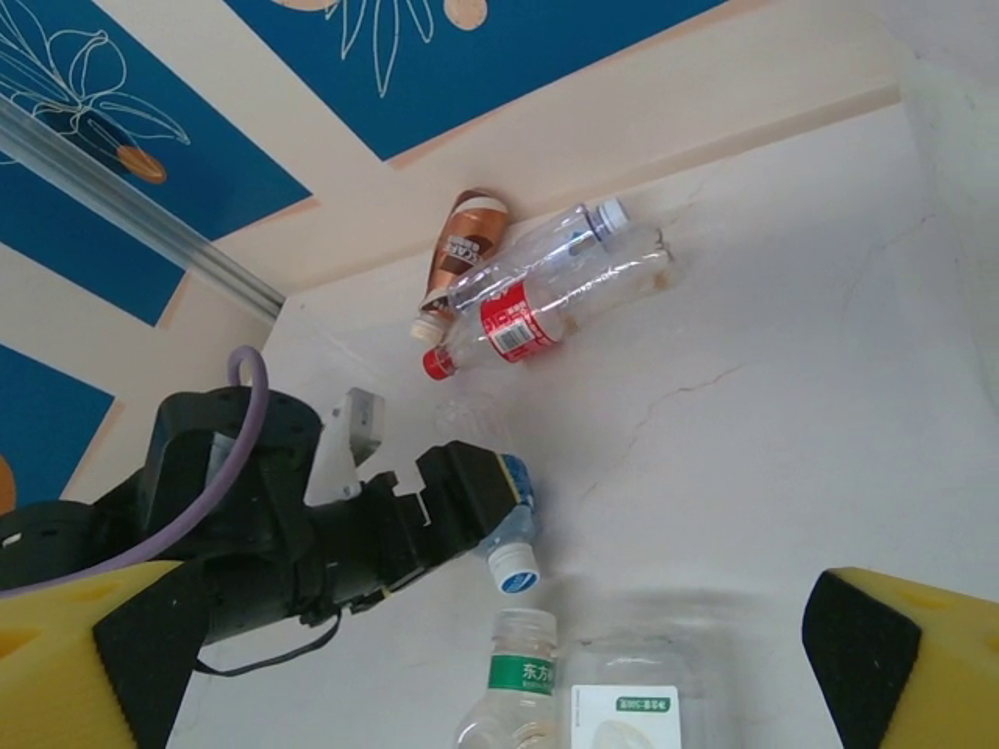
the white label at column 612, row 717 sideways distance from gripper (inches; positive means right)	2
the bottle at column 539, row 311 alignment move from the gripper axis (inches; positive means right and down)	(1, 4)
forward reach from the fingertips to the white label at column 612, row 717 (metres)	0.13
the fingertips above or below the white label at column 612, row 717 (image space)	above
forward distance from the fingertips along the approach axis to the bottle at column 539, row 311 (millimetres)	404
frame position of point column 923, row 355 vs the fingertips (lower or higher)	higher
